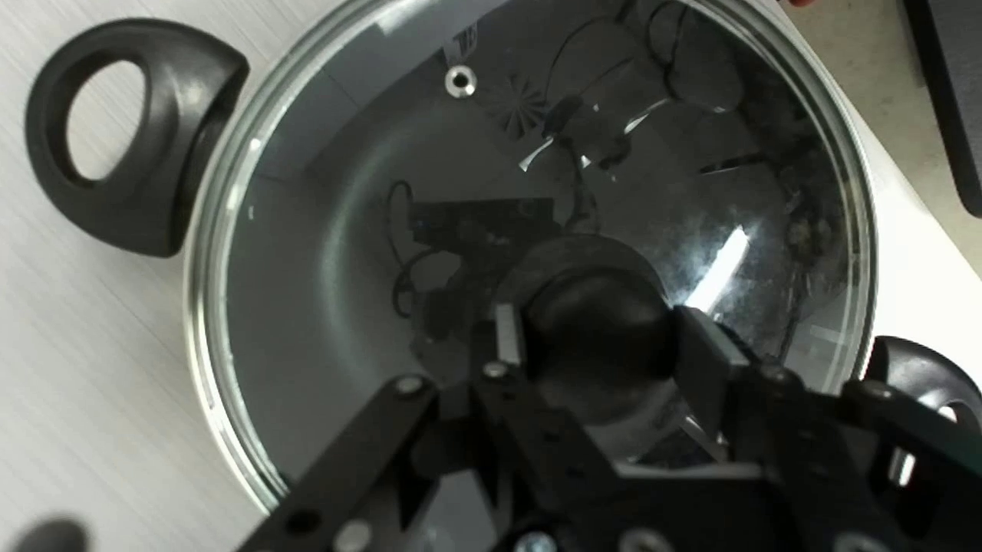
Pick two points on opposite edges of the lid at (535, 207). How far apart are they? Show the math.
Physical span ≈ 24.2 cm
Endpoints: (191, 278), (854, 142)
Span in pixels = √((854 - 191)² + (278 - 142)²) = 677 px
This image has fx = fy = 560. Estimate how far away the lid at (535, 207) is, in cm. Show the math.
Depth = focal length × physical span / span in pixels = 560 × 24.2 / 677 = 20.0 cm
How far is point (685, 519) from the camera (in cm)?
8.6
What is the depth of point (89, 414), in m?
0.303
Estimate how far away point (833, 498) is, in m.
0.082
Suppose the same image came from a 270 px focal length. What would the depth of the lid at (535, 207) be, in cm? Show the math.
Depth = focal length × physical span / span in pixels = 270 × 24.2 / 677 = 9.7 cm
